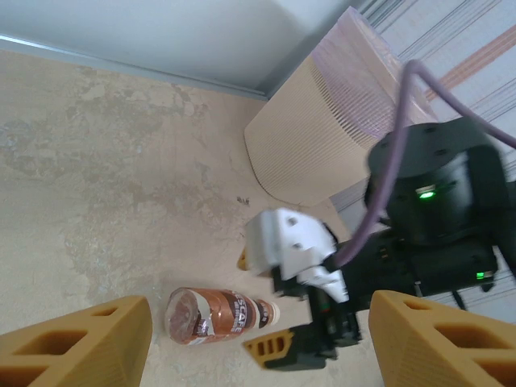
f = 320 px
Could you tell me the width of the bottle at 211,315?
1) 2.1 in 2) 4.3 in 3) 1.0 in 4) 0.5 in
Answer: 1
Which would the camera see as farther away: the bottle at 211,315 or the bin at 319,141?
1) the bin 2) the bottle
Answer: 1
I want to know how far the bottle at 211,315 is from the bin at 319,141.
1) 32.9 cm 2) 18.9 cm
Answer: 1
